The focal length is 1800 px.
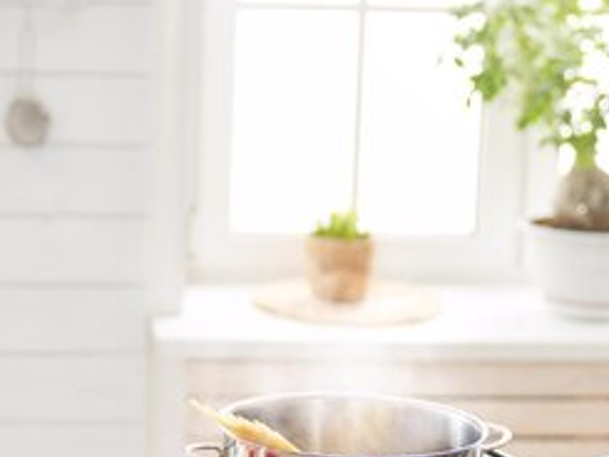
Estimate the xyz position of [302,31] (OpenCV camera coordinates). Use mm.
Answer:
(-6, -387, 3558)

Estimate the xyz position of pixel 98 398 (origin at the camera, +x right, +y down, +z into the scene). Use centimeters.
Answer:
(-39, 32, 335)

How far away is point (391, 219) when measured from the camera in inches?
145

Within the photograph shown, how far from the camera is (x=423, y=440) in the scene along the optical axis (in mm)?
1835

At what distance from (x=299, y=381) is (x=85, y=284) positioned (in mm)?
440

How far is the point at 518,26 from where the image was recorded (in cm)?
338

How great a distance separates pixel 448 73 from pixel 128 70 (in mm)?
692

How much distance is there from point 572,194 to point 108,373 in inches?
36.4

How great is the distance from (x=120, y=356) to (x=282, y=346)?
13.4 inches

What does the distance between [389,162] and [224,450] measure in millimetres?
1986

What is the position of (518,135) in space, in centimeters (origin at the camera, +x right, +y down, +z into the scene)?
(42, -18, 366)

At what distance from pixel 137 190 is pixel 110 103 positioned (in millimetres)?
167

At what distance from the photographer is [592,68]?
11.7 feet

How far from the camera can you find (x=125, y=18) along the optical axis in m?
3.26

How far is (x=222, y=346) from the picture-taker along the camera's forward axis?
3.18 m

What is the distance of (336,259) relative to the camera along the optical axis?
3.38 metres

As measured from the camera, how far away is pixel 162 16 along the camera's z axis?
327 centimetres

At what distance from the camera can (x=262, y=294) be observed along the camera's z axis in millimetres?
3457
